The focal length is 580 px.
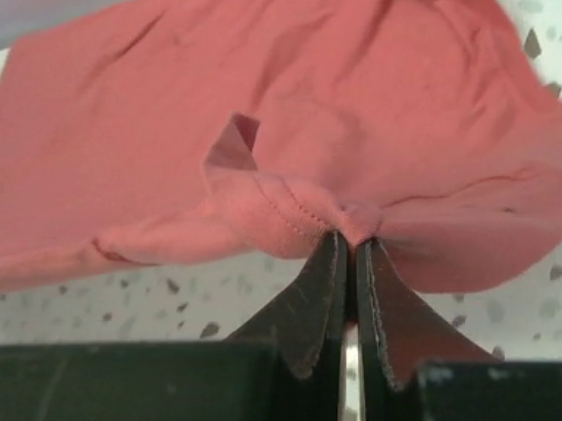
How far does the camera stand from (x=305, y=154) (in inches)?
18.32

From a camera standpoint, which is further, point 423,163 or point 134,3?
point 134,3

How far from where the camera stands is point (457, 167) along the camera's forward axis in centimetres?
39.6

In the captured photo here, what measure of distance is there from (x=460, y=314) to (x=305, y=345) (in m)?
0.330

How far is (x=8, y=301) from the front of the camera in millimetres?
604

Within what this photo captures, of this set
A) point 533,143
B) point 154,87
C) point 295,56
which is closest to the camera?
point 533,143

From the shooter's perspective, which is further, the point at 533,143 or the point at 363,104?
the point at 363,104

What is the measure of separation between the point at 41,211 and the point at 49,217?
1.9 cm

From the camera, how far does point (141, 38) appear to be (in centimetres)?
63.6

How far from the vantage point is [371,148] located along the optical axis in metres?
0.444

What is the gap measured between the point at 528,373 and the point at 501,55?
1.391 ft

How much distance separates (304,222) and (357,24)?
37.7cm

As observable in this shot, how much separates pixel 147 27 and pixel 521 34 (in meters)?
0.397

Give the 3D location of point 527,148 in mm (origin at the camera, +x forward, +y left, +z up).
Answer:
(373, -167, 42)

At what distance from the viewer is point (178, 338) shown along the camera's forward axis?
1.613 ft

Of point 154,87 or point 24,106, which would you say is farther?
point 24,106

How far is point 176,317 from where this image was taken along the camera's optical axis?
0.499 m

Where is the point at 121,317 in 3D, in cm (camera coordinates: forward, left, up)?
(52.8, 13.7, -9.2)

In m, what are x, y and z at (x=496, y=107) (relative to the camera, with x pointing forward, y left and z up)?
(0.403, -0.157, 0.075)

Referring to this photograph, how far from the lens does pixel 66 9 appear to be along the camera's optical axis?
0.714 m

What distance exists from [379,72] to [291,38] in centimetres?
9.8

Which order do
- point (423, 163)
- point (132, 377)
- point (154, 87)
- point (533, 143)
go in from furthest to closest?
point (154, 87), point (423, 163), point (533, 143), point (132, 377)

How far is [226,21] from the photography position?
0.576 m
